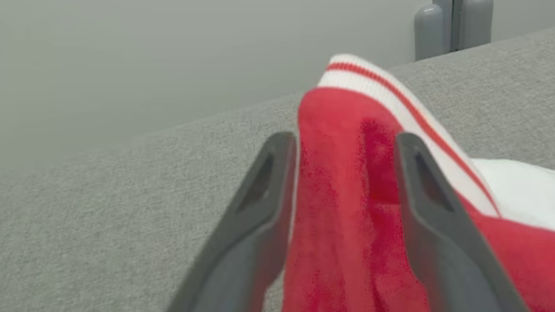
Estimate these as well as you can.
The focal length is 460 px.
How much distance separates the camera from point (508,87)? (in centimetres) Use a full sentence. In camera coordinates, point (508,87) has a depth of 25.4 centimetres.
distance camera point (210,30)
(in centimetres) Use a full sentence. Relative to the camera, point (210,30) sits at a depth of 53.5 centimetres.
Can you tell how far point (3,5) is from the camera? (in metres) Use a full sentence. The z-distance from the camera to point (3,5) is 0.499 metres.
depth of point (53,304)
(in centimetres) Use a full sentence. The camera is separated from point (53,304) by 22.7 centimetres.
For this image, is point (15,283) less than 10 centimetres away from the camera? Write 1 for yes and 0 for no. 0
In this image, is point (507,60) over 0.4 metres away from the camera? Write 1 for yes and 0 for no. 0
